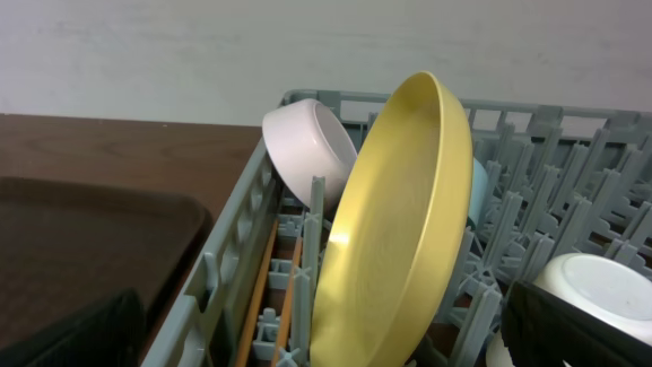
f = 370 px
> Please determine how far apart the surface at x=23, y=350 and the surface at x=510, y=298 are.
Around 104 millimetres.
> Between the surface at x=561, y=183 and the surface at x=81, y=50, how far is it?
Around 694 millimetres.
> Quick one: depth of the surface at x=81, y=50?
Around 550 millimetres.
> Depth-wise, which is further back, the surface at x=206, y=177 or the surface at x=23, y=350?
The surface at x=206, y=177.
